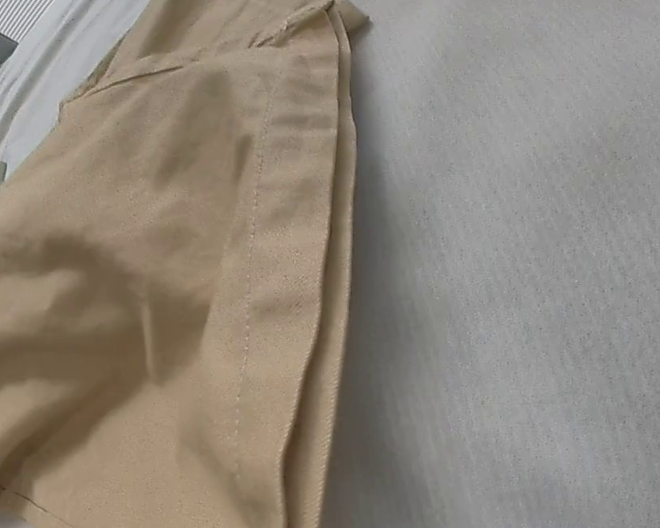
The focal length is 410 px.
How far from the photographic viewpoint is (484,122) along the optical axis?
131mm

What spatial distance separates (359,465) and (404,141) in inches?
4.16

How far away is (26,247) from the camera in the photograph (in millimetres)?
152

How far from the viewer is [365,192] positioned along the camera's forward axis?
14.5 cm

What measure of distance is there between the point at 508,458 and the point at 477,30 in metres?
0.143

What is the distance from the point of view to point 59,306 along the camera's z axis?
147mm

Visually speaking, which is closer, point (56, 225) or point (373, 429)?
point (373, 429)

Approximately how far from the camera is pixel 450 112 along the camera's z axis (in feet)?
0.455

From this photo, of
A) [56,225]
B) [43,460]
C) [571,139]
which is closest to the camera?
[571,139]

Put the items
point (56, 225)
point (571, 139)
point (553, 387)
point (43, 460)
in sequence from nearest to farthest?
point (553, 387)
point (571, 139)
point (56, 225)
point (43, 460)

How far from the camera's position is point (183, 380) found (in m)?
0.145

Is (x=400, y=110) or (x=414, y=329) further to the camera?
(x=400, y=110)

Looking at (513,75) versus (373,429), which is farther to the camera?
(513,75)

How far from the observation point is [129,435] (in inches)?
5.88

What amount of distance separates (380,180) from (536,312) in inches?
2.64

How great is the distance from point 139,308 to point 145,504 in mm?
77

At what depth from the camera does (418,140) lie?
0.142 m

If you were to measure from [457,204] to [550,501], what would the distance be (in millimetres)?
84

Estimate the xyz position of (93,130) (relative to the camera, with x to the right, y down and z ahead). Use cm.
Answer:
(-10.4, -6.6, 17.4)

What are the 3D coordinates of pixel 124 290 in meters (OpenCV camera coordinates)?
(-0.076, 0.007, 0.143)

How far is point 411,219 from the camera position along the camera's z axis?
13.2cm

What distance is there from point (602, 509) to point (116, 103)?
0.229m

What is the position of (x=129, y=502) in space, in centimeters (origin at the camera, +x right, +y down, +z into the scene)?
(-8.1, 9.3, 13.5)
